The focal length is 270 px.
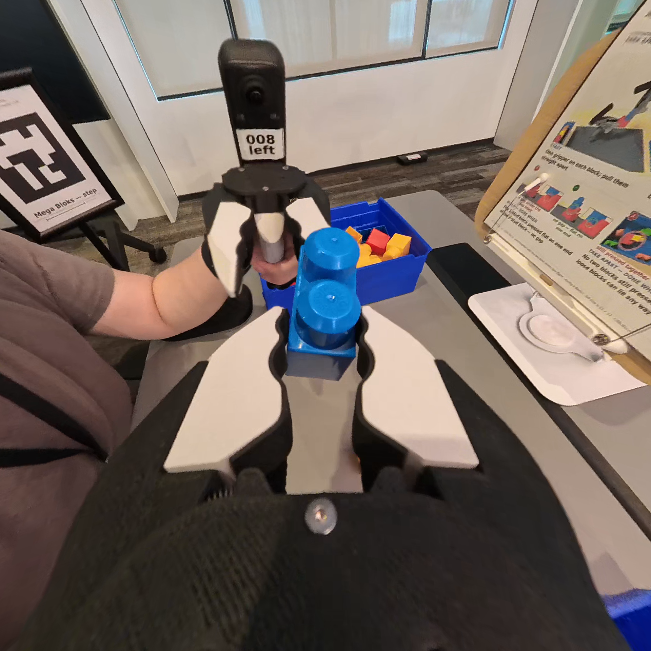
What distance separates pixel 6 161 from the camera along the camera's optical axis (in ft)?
2.051

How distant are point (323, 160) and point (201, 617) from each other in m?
3.136

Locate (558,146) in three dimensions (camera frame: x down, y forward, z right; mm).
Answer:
(-215, 330, 281)

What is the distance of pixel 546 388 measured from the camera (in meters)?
0.385

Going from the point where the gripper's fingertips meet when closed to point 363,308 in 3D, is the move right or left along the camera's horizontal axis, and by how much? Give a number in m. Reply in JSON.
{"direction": "right", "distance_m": 0.019}

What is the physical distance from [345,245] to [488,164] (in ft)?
10.874

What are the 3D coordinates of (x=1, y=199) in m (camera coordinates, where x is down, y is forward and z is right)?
(-0.295, 0.642, -0.762)

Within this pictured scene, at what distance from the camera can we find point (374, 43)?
2231 mm

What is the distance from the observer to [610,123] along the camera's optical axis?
28.5cm

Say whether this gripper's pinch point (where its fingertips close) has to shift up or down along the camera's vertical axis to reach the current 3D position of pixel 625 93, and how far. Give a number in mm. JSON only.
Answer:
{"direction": "up", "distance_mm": 226}

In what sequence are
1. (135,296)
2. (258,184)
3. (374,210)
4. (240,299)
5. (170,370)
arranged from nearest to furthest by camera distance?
(258,184), (135,296), (170,370), (240,299), (374,210)

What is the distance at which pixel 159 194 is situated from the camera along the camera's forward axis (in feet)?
7.354

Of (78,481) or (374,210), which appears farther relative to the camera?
(374,210)

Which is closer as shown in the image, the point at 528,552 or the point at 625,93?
the point at 528,552

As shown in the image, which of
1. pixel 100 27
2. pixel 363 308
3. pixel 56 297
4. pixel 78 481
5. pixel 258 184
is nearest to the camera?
pixel 363 308

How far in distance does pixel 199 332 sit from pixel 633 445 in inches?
25.37

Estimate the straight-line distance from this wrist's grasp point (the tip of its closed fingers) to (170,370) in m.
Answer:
0.428

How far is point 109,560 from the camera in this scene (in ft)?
0.156

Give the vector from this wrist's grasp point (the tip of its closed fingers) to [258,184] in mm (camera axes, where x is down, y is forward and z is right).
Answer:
(-114, 88, -55)

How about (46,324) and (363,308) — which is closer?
(363,308)

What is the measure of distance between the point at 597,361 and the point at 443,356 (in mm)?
212

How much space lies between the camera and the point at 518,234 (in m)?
0.370

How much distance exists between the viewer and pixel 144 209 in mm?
2426

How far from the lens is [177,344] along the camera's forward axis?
50.4 centimetres

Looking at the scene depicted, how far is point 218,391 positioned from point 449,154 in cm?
357.6

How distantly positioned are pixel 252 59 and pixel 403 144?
10.471 feet

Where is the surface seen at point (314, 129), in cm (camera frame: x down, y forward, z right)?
(-179.1, 249.4, -10.1)
